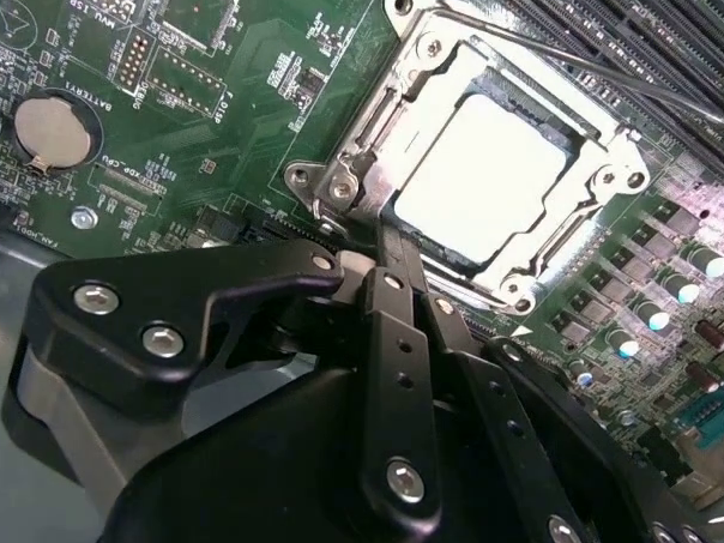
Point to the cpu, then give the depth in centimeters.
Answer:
(484, 182), 14.6 centimeters

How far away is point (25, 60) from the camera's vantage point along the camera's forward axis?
0.414ft

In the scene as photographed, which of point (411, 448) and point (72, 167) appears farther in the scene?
point (72, 167)

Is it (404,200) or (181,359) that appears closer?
(181,359)

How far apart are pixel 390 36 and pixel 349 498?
0.117m

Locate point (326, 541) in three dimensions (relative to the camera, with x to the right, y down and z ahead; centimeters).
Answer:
(-0.5, 3.4, 6.0)

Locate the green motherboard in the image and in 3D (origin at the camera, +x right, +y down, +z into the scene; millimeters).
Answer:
(235, 97), at (-36, -50, 135)

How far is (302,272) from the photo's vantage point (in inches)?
4.22

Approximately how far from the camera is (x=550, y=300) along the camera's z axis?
0.584 ft

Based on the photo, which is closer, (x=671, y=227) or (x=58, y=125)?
(x=58, y=125)

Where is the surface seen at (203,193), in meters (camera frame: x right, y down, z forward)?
(-0.050, -0.024, 0.148)

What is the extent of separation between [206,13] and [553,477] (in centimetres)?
13.4

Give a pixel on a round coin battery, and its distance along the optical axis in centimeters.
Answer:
(54, 132), 13.0 centimeters

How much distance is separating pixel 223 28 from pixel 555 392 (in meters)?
0.127

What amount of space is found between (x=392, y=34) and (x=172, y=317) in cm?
9.9

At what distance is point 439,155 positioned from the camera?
14.0 cm

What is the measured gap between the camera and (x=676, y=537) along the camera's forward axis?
0.264 feet

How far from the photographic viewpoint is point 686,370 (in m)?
0.201

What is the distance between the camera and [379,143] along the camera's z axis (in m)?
0.139

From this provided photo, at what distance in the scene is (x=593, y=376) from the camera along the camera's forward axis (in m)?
0.195
